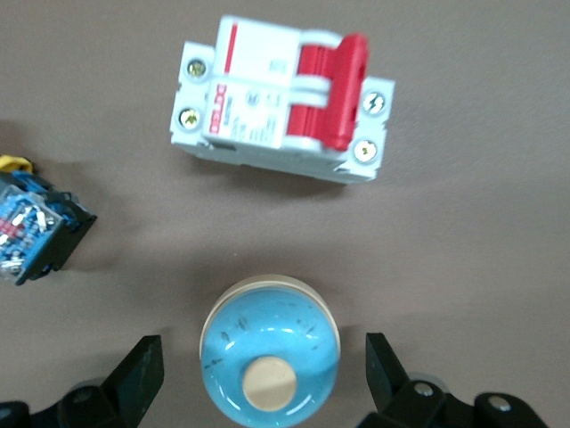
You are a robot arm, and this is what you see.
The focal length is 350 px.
Say the move that gets the fingers lined up with the red lever located at (346,96). Reply in plain English.

Along its own axes, the gripper should go toward the red lever located at (346,96) by 1.0 inches to the right and 3.9 inches up.

